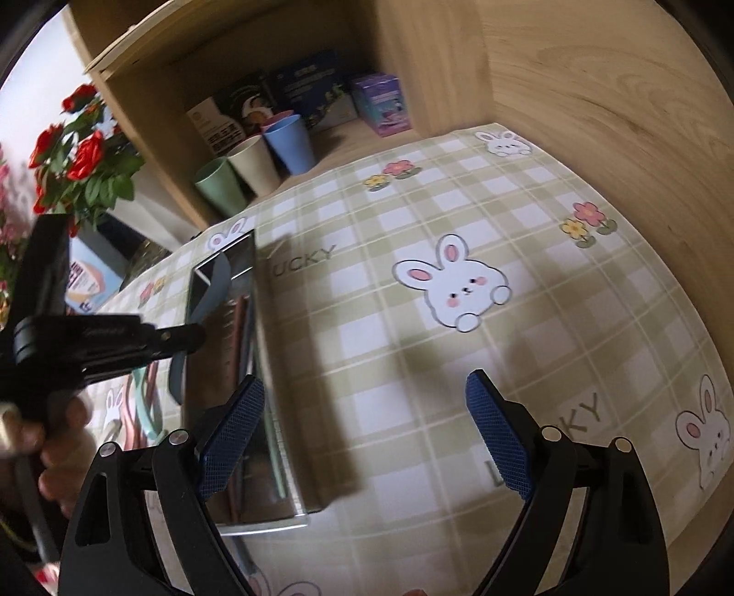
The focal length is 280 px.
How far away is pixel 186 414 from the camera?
18.3 cm

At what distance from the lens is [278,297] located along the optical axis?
277 millimetres

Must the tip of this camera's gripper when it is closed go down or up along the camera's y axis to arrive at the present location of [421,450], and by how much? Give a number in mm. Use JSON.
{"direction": "down", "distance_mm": 57}

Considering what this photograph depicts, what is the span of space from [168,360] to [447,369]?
1.015 feet

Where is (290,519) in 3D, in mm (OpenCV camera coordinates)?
(-41, 121, 122)

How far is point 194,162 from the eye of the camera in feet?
1.367

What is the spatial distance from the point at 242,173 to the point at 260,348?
14.80 inches

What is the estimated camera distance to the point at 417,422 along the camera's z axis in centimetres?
17.4

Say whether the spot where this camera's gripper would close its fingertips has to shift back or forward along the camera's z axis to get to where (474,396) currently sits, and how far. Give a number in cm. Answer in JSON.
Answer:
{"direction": "back", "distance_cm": 2.6}

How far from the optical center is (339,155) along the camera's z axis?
1.567 feet

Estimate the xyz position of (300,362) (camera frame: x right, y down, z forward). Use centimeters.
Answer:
(-5.1, 4.8, 22.7)

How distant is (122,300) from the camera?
1.425ft

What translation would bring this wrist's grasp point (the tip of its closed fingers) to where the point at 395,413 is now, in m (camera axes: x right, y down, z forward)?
(0.021, 0.037, 0.052)

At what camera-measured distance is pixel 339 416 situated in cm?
19.1

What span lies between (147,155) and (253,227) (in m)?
0.218

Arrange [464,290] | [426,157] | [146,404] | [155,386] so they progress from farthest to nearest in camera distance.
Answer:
1. [426,157]
2. [155,386]
3. [146,404]
4. [464,290]

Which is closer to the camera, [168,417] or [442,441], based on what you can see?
[442,441]

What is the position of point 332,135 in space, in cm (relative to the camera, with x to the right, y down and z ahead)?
(-6.7, -38.4, 56.0)

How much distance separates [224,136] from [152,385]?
506 mm

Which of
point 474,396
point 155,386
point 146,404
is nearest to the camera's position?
point 474,396

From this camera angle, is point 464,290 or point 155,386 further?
point 155,386

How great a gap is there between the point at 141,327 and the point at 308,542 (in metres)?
0.176

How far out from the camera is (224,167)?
0.397m

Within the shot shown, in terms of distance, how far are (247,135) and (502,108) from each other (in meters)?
0.501

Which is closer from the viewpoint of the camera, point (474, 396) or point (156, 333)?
point (474, 396)

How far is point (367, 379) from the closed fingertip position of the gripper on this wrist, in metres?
0.075

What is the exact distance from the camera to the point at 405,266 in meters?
0.251
